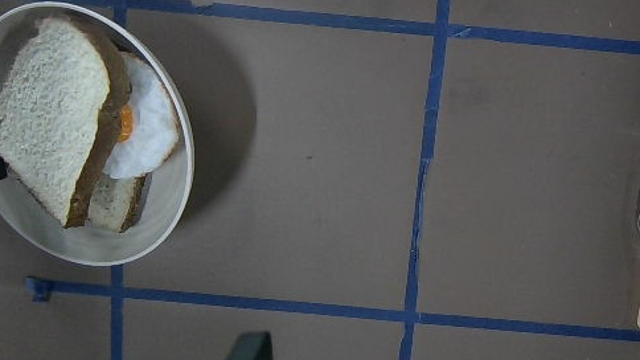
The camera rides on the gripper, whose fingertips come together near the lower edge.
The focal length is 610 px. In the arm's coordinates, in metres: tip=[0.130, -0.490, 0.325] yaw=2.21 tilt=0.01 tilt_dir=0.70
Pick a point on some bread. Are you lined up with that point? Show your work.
Bread: pixel (53, 131)
Spot straight below the gripper: (426, 144)
Error right in the image ≈ -0.270 m
Error up in the image ≈ 0.022 m
Image right, in the arm's axes = (cos(yaw), sin(yaw)) = (cos(2.21), sin(2.21)) = (-0.597, 0.803)
Image up, in the arm's axes = (-sin(yaw), cos(yaw)) = (-0.803, -0.597)
Move = error right · image right + error up · image up = -0.270 · (-0.597, 0.803) + 0.022 · (-0.803, -0.597) = (0.144, -0.230) m
Target = tip + move = (0.130, -0.490) + (0.144, -0.230) = (0.274, -0.720) m
Distance to move = √(0.144² + (-0.230)²) = 0.271 m
Lined up (within 0.02 m)? 0.271 ≥ 0.02, so no
